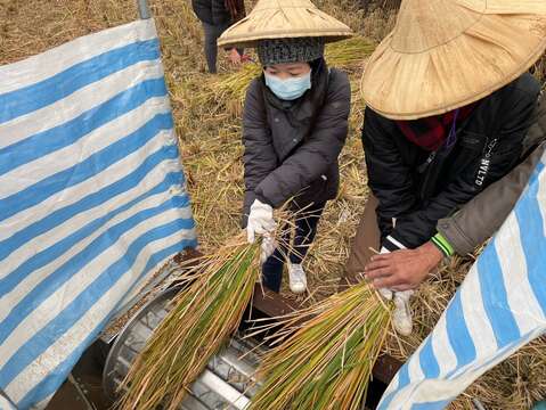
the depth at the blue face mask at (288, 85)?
237 centimeters
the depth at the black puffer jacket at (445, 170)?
220 centimeters
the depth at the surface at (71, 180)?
200 centimeters
